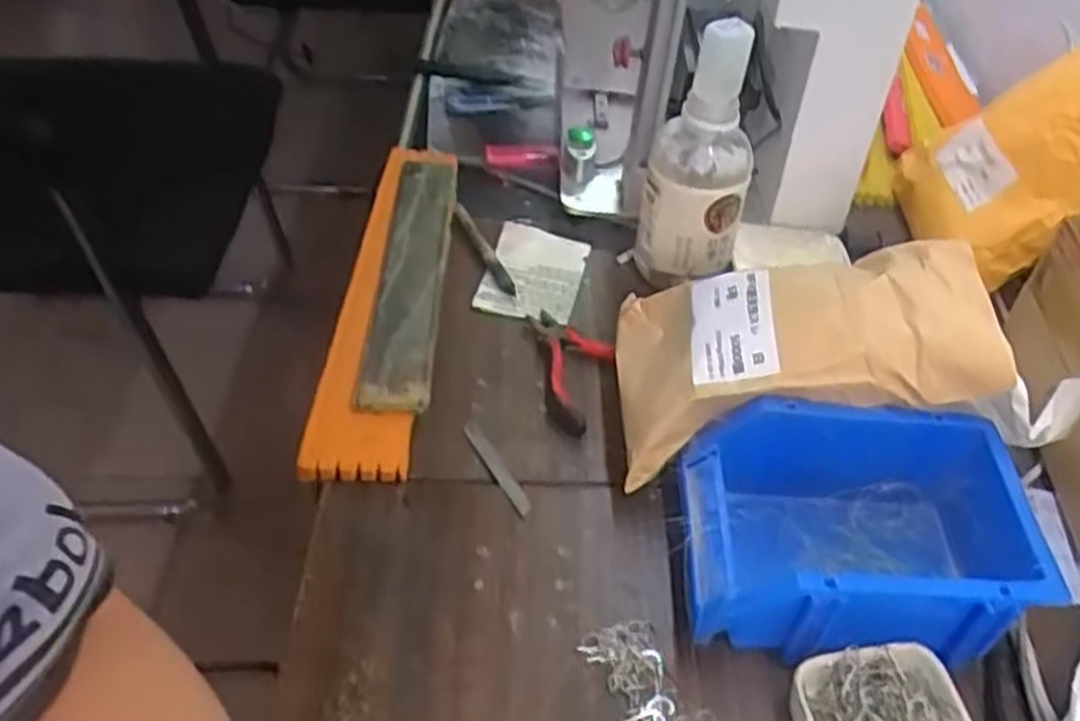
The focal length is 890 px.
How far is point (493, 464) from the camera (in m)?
0.538
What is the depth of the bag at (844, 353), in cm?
52.9
